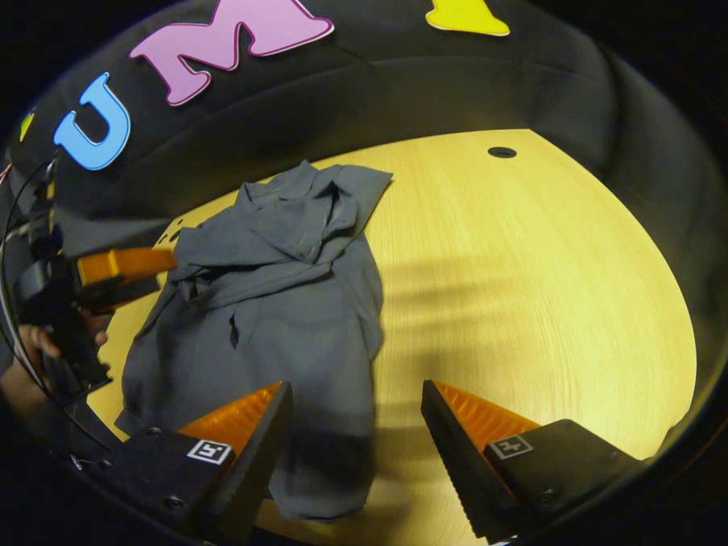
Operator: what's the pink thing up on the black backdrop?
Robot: a letter M
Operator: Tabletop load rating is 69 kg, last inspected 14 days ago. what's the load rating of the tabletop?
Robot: The tabletop is rated for 69 kg.
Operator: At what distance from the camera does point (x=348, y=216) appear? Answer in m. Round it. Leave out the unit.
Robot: 0.30
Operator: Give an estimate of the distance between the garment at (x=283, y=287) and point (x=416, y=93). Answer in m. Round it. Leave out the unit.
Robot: 0.47
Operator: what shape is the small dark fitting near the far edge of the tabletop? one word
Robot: round
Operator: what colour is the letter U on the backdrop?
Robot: The letter U is light blue.
